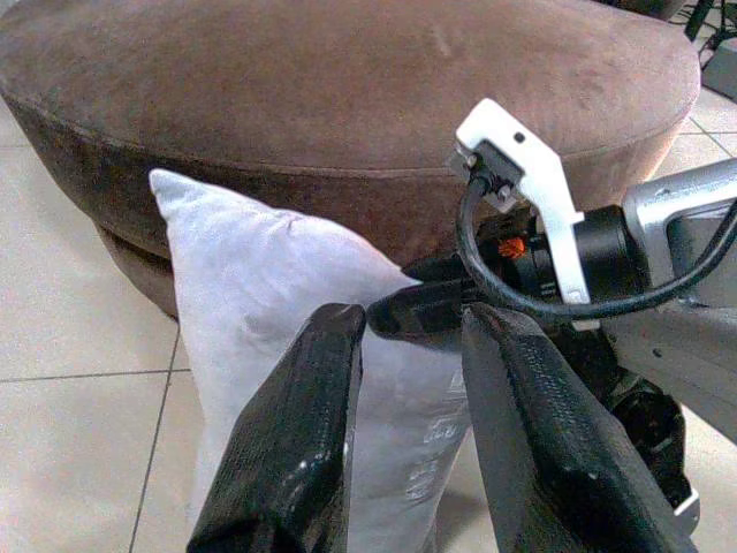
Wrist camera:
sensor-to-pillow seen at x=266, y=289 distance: 286 mm
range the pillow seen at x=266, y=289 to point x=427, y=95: 210 mm
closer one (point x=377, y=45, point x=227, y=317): point x=227, y=317
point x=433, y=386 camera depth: 282 mm
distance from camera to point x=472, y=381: 96 mm
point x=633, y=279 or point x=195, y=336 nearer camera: point x=633, y=279
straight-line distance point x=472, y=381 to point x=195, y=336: 286 mm
